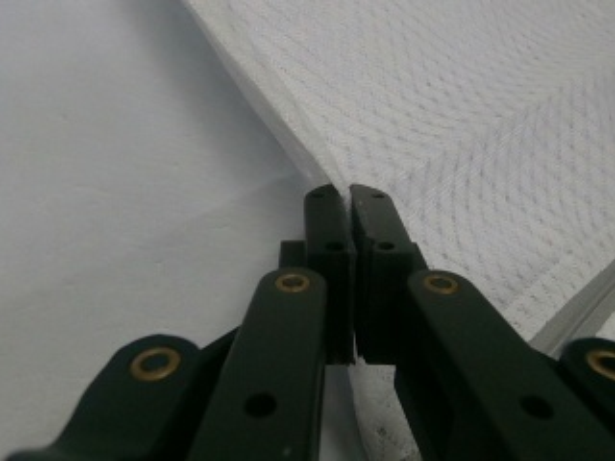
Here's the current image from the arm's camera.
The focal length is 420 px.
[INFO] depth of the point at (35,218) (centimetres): 10
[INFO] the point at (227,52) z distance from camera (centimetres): 12
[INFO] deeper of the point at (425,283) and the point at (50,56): point at (50,56)
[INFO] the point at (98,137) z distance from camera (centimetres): 11
